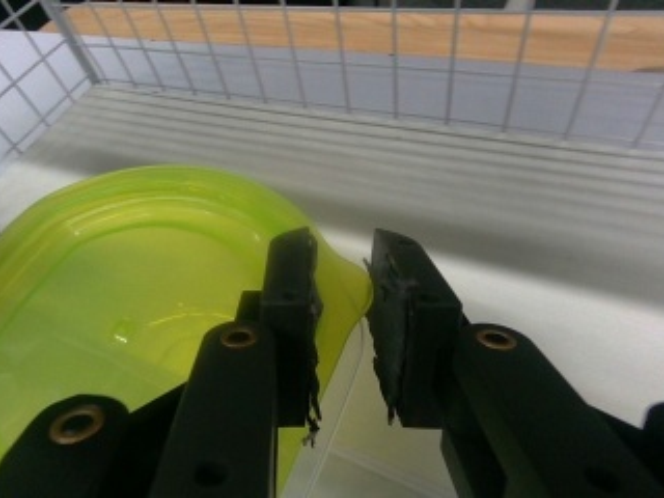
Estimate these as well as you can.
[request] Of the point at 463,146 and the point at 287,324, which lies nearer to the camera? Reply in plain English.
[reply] Depth-wise, of the point at 463,146 and the point at 287,324, the nearer is the point at 287,324.
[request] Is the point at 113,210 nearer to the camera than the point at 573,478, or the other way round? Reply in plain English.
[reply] Of the point at 573,478 and the point at 113,210, nearest the camera position is the point at 573,478.
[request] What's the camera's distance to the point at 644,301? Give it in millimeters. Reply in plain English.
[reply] Measured from the camera, the point at 644,301 is 158 millimeters away.
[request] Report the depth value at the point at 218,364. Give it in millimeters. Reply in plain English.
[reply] Looking through the camera, the point at 218,364 is about 64 millimeters away.
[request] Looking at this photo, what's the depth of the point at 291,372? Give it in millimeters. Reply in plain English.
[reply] The z-distance from the camera to the point at 291,372 is 77 millimeters.
